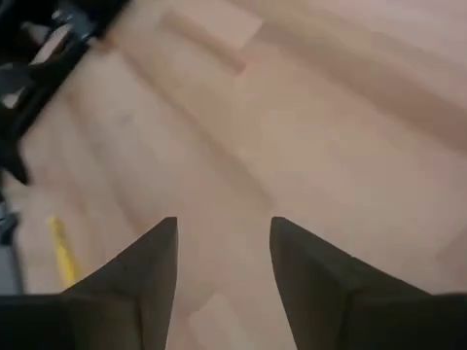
Query: The gripper should point straight at the yellow marker. How far must it move in each in-plane direction (inches)? Leave out the unit. Positive means right and up.
Result: [-6.9, -7.4]
Query: Forward gap along the approach axis between gripper tips and the yellow marker (inches)? Leave out the unit.
Result: 9.4
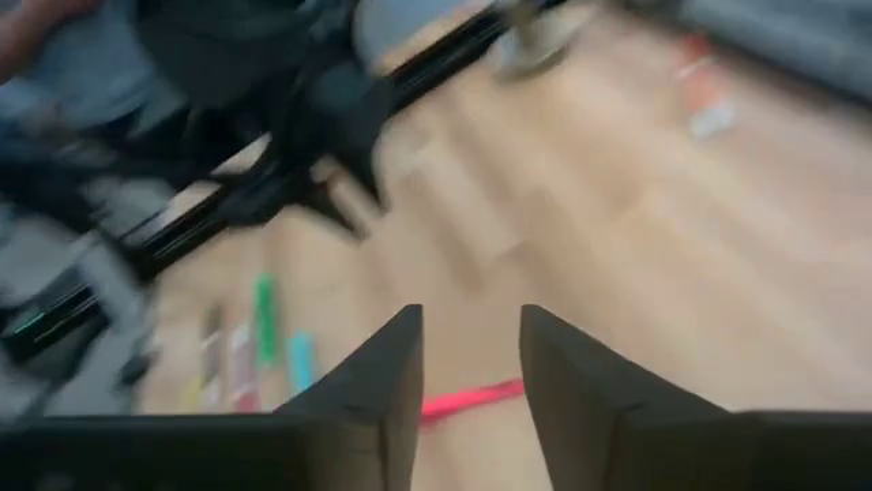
Query: Forward gap along the approach axis between gripper tips and the green highlighter (inches)? Leave out the unit.
Result: 14.2
